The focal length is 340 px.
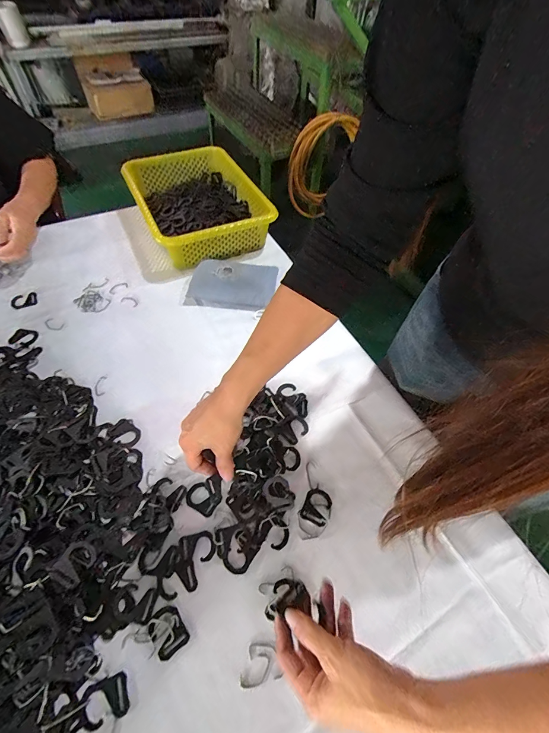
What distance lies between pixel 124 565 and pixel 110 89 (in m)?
2.782

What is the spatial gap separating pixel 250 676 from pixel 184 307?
550 millimetres

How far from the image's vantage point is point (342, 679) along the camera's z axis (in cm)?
24.5

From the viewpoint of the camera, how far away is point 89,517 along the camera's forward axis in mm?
415

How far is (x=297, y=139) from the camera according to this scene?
1.316m

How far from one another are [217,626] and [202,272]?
22.28 inches

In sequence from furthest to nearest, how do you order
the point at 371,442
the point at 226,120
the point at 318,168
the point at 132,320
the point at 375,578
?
the point at 226,120 > the point at 318,168 > the point at 132,320 > the point at 371,442 > the point at 375,578

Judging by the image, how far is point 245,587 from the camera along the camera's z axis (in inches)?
15.52

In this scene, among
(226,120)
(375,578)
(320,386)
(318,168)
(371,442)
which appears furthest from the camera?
(226,120)

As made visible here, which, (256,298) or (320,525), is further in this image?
(256,298)

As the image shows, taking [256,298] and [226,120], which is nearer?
[256,298]

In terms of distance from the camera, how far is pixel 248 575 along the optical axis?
0.401 metres

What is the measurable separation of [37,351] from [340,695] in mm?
617

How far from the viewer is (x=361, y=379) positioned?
0.569 m

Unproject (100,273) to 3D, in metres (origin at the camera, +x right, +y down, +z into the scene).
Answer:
(-0.358, -0.191, 0.694)

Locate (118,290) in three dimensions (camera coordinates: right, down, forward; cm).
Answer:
(-31.1, -15.1, 67.3)

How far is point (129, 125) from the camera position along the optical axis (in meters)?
2.278

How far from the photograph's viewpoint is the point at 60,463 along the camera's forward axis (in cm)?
44.4

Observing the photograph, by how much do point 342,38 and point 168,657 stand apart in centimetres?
161.4

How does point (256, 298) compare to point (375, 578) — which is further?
point (256, 298)

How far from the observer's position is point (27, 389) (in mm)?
515

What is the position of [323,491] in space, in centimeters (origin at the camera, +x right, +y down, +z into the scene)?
(6.8, 17.1, 46.2)

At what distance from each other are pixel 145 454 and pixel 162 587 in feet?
0.545
